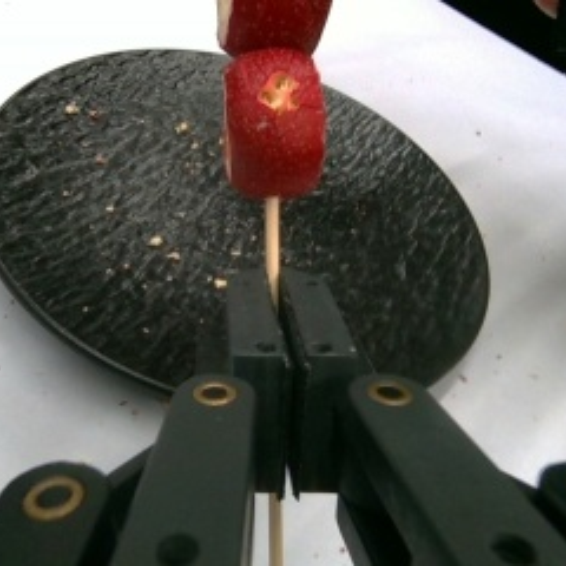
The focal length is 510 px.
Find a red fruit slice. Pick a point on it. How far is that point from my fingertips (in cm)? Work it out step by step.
Where the fingertips would meet: at (263, 317), depth ≈ 11.4 cm
Red fruit slice: at (272, 116), depth ≈ 8.9 cm
Ahead = object depth − fingertip depth = 8.9 − 11.4 = -2.5 cm
Right of the fingertips ≈ 0.0 cm
Down from the fingertips ≈ -3.6 cm
Straight-line distance = √(ahead² + right² + down²) = √((-2.5)² + 0.0² + (-3.6)²) = 4.4 cm
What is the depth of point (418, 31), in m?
0.434
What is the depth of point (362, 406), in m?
0.069
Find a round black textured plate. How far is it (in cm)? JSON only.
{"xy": [121, 229], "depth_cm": 19.2}
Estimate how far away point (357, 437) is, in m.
0.068
